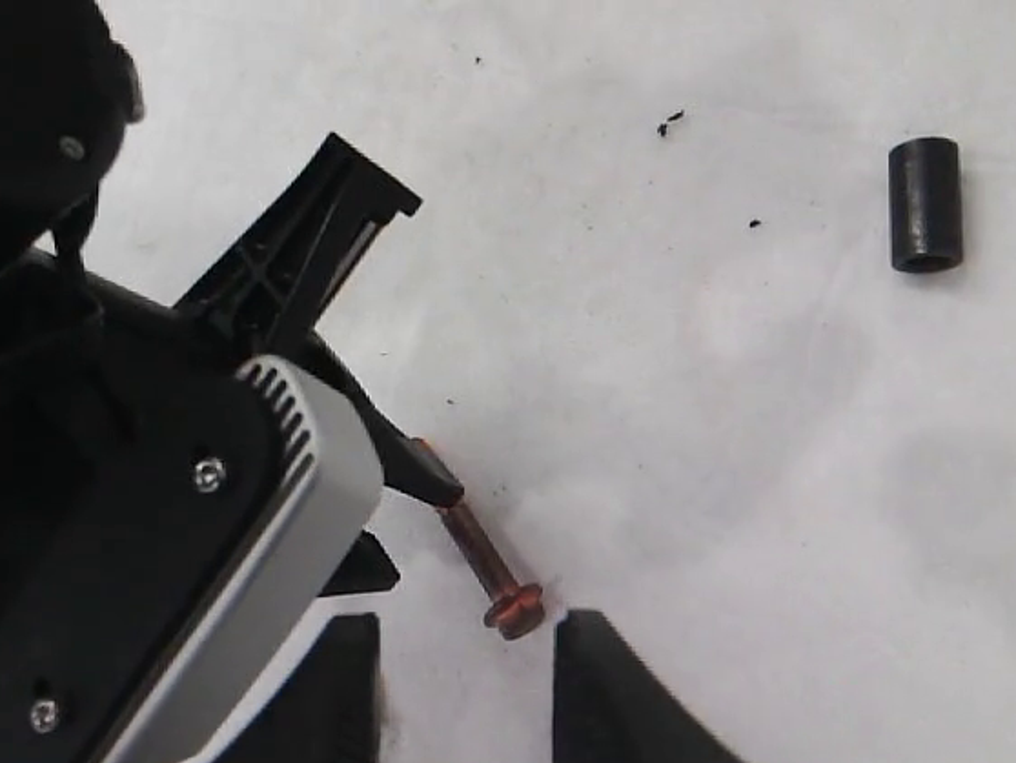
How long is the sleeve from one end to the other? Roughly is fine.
0.03 m
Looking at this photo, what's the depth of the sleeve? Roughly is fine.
0.23 m
